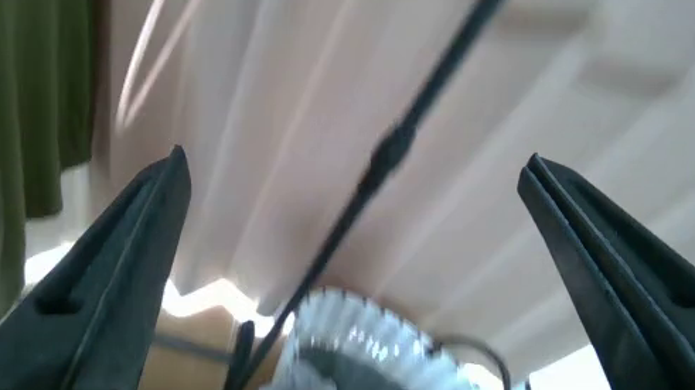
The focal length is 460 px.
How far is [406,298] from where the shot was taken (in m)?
0.951

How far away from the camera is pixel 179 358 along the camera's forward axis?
0.984 meters

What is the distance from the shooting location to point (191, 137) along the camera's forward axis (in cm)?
79.1

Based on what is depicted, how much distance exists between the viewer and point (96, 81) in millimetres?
693

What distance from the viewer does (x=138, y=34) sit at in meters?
0.636

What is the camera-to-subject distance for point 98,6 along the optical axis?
601 millimetres

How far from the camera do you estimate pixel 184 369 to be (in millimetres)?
978

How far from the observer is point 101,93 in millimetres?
710

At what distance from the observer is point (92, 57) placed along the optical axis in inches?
26.05
